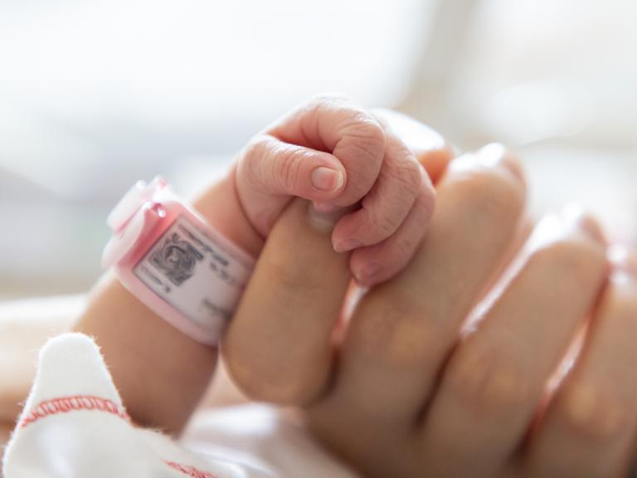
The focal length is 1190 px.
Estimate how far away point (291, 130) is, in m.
0.214
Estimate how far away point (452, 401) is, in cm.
22.4
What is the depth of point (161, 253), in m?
0.220
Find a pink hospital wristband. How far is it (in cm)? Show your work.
Location: (175, 260)
Endpoints: (122, 199), (226, 322)
Span in the image = sqrt((226 - 122)**2 + (322 - 199)**2) = 161 px
True span ~ 3.0 cm
Depth = focal length * true span / span in the image = 1190 * 3.0 / 161 = 22.2 cm
